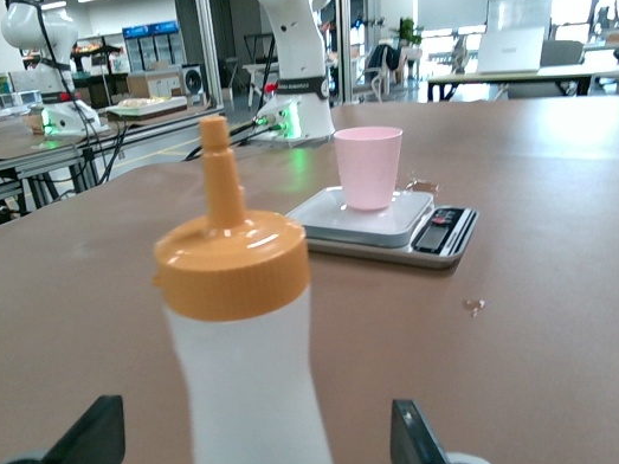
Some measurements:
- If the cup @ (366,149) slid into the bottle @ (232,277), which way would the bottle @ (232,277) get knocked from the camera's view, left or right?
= left
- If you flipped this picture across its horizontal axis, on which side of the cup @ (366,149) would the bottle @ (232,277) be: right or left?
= left
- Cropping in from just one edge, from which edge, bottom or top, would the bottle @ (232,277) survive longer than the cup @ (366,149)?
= top
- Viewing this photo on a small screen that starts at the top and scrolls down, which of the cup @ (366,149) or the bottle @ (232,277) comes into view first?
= the cup
